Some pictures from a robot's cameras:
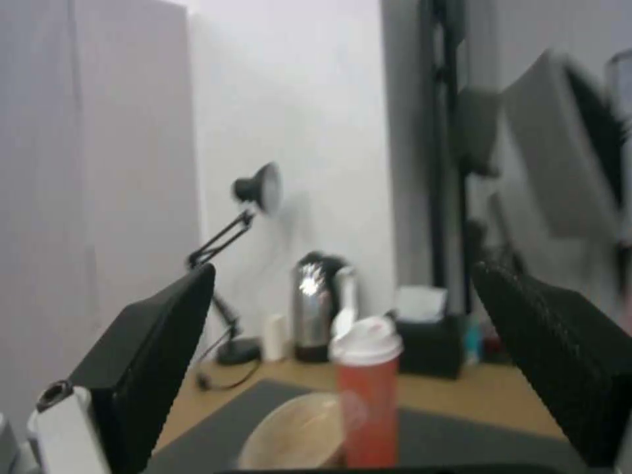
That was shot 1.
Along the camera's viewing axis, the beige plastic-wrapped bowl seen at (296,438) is 0.529 metres out.
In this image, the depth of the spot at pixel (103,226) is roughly 1.159 metres.
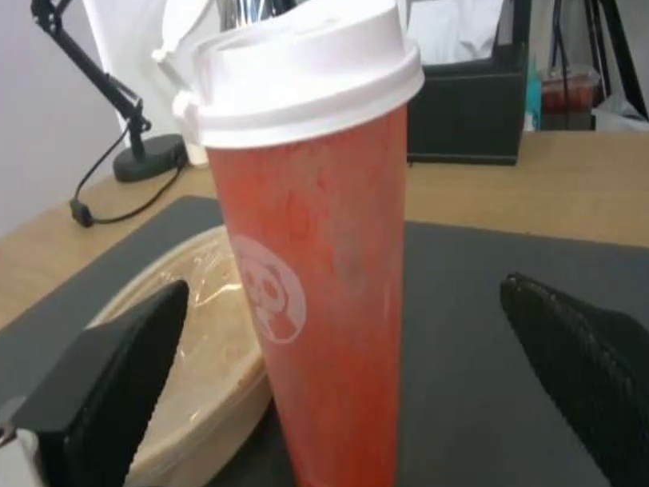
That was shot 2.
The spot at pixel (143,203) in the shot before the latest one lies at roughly 1.241 metres from the camera.
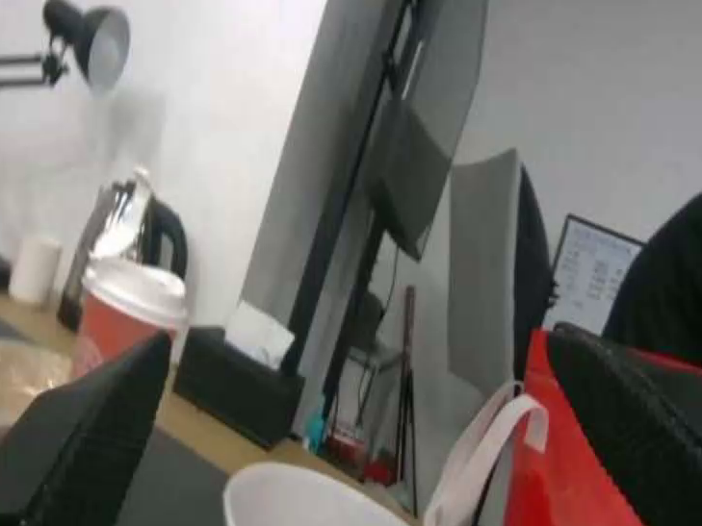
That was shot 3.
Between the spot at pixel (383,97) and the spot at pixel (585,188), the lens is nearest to the spot at pixel (383,97).
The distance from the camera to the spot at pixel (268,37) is 0.958 metres.
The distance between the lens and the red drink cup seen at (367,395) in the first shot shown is 0.379 metres.
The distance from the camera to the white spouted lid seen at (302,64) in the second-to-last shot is 0.101 metres.
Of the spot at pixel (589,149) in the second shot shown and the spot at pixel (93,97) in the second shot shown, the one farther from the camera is the spot at pixel (93,97) in the second shot shown.
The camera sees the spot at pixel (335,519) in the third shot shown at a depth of 0.507 metres.
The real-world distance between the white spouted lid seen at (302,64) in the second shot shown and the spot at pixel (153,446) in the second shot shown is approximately 0.147 metres.
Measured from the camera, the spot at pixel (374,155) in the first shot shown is 0.942 metres away.
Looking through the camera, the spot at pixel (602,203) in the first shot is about 1.417 metres away.
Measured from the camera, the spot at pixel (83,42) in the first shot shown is 1.118 metres away.
